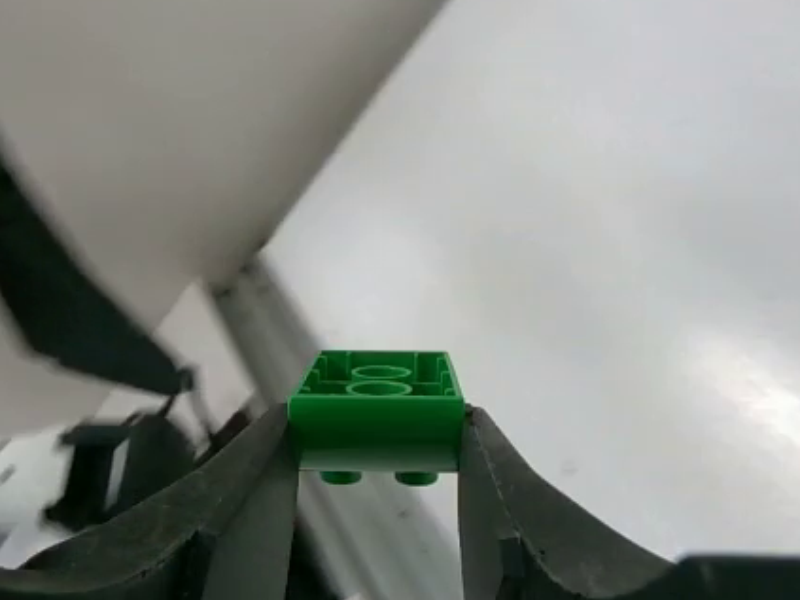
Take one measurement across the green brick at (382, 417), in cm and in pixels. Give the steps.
Actual span ≈ 3.1 cm
Opposite edges: (288, 415), (462, 419)
Span in pixels = √((462 − 288)² + (419 − 415)²) = 174 px
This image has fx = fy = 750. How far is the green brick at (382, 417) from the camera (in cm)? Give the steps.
Depth = focal length × actual span ÷ span in pixels = 750 × 3.1 ÷ 174 = 13.4 cm
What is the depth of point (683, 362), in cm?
37.7
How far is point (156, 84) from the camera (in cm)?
63.8
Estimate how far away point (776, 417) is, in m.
0.337
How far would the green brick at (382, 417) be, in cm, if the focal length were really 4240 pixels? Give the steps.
Depth = focal length × actual span ÷ span in pixels = 4240 × 3.1 ÷ 174 = 75.5 cm
